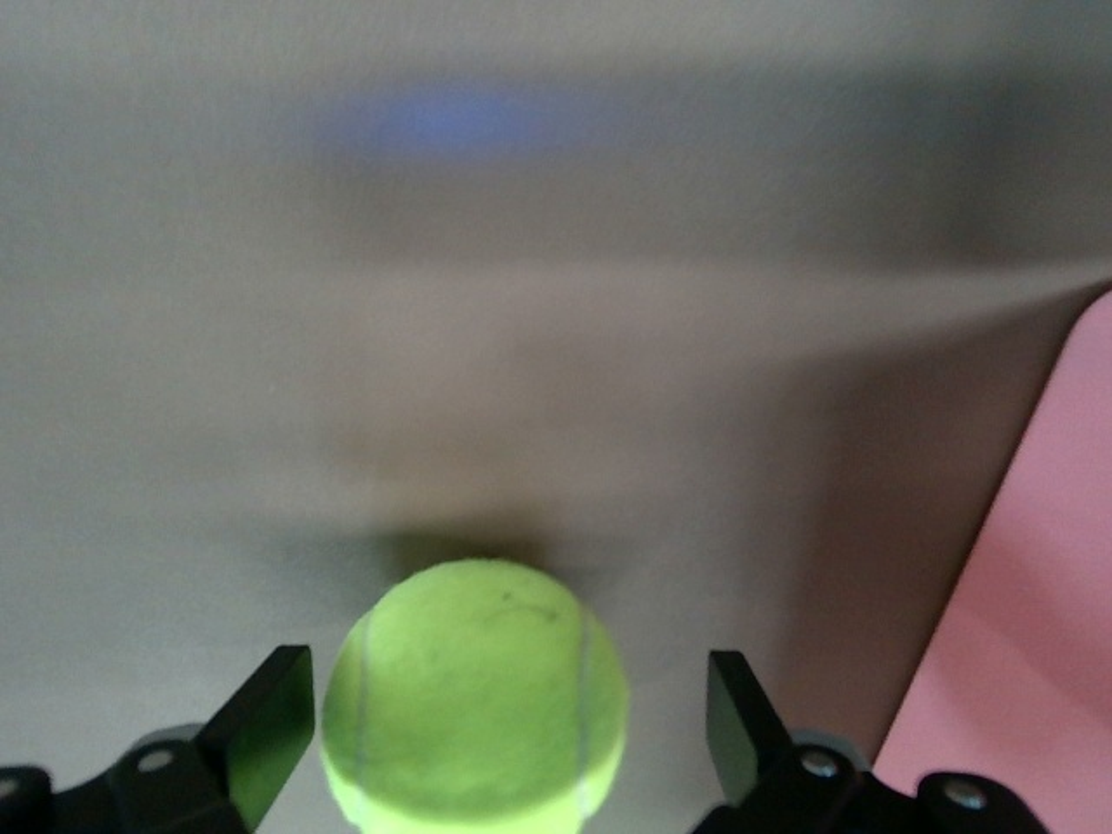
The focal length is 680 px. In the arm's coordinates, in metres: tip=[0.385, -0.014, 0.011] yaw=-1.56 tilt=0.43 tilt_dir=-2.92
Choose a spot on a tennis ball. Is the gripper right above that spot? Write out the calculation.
Tennis ball: pixel (475, 690)
Where the gripper would land: (512, 609)
Gap right in the picture ≈ -0.008 m
Gap up in the picture ≈ 0.025 m (measured parallel to the ground, though from here the point appears below the landing spot)
Picture right, in the arm's axes = (cos(yaw), sin(yaw)) = (cos(-1.56), sin(-1.56)) = (0.011, -1.000)
Picture up, in the arm's axes = (-sin(yaw), cos(yaw)) = (1.000, 0.011)
Move = gap right * picture right + gap up * picture up = -0.008 * (0.011, -1.000) + 0.025 * (1.000, 0.011) = (0.025, 0.008) m
New position = tip + move = (0.385, -0.014) + (0.025, 0.008) = (0.410, -0.006) m
Length of the move = sqrt(0.025^2 + 0.008^2) = 0.026 m
Lined up (within 0.02 m)? 0.026 >= 0.02, so no
